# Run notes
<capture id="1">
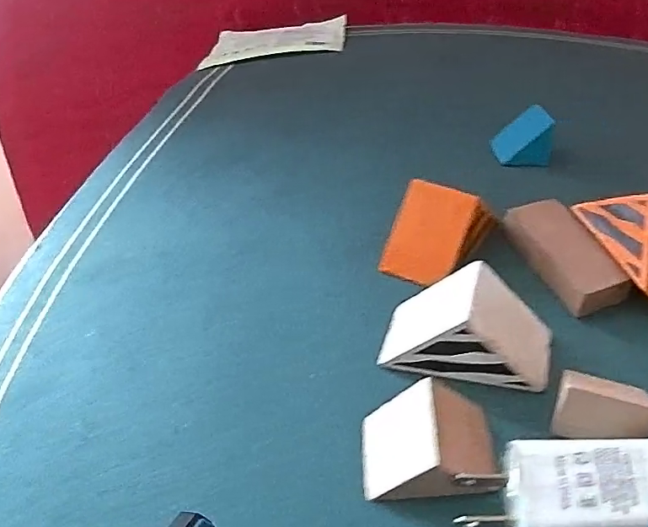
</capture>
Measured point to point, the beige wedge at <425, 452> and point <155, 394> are 10.5 centimetres apart.
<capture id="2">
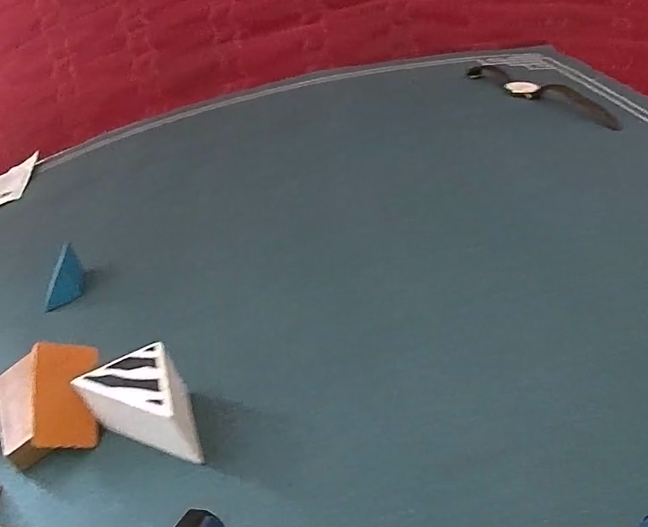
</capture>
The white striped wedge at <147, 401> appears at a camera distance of 17.1 centimetres.
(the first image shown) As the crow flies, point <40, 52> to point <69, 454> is 70.8 centimetres.
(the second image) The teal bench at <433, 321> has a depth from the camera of 21.6 centimetres.
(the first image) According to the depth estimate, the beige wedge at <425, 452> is 13.0 centimetres from the camera.
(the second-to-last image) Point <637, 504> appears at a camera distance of 10.3 centimetres.
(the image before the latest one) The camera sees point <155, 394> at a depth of 18.3 centimetres.
